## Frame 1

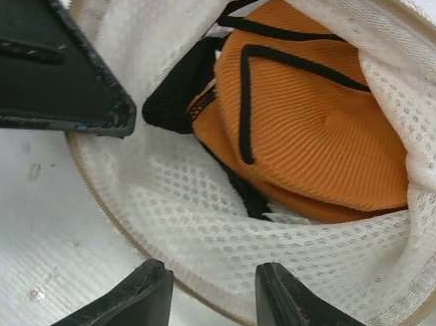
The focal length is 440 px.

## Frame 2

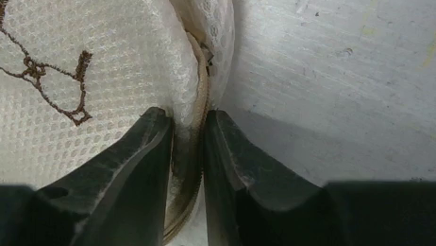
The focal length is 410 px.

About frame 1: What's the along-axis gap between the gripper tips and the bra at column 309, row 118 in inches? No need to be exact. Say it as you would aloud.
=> three inches
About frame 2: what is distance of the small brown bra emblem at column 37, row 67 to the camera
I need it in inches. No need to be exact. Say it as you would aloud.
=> six inches
